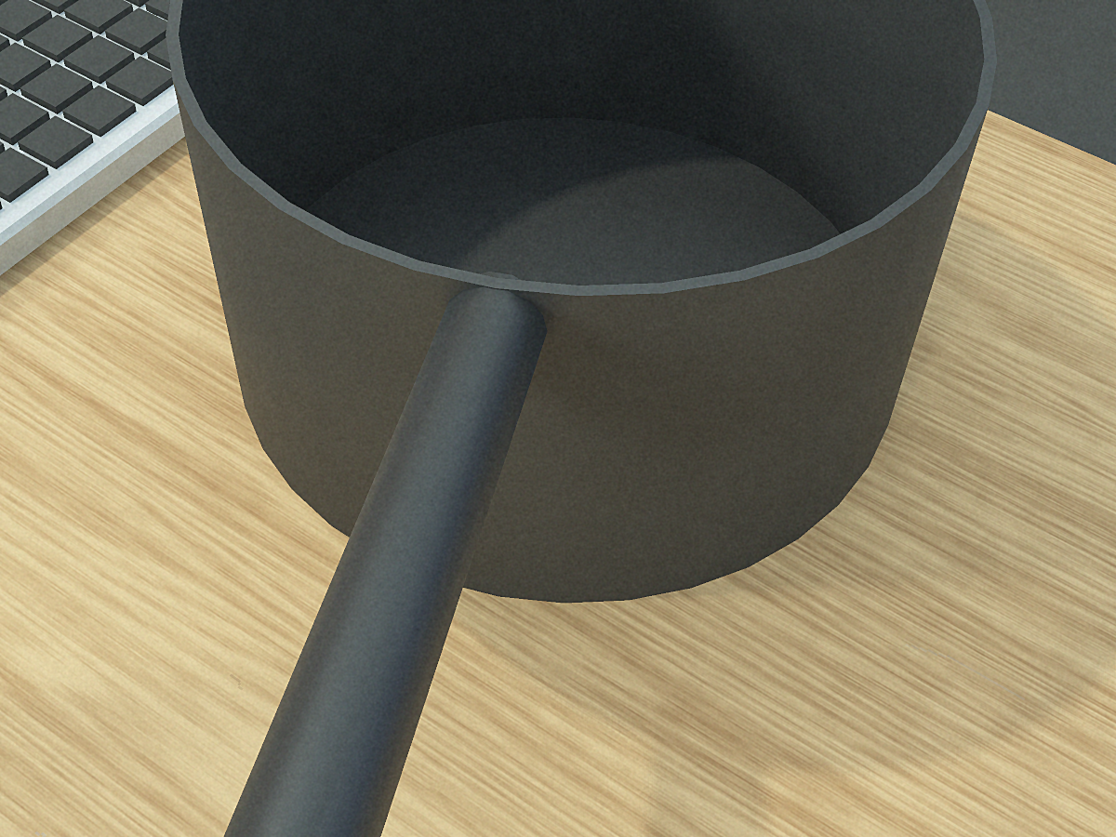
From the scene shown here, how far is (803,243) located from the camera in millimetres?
512

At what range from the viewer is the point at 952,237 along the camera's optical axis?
1.712ft

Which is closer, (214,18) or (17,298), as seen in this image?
(214,18)

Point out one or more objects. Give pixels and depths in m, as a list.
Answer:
- pot [627, 378]: 0.360 m

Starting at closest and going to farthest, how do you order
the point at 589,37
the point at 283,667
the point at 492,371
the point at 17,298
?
1. the point at 492,371
2. the point at 283,667
3. the point at 17,298
4. the point at 589,37

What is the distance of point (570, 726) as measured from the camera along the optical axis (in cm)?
40.4

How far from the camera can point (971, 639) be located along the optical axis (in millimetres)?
424

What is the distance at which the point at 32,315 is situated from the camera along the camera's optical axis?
0.49m

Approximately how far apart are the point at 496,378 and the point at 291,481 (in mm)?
142

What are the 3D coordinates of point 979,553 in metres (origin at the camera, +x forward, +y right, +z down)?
(0.441, 0.112, 0.036)

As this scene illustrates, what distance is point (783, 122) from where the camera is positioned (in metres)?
0.52

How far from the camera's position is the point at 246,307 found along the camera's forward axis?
0.40 m

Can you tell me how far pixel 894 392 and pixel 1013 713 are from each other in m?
0.09

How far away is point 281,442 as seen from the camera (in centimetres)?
43.5

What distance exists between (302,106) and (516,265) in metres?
0.08

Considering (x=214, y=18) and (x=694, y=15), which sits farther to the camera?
(x=694, y=15)

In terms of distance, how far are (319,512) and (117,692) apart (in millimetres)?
71

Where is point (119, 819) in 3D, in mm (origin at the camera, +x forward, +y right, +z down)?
(385, -102, 93)
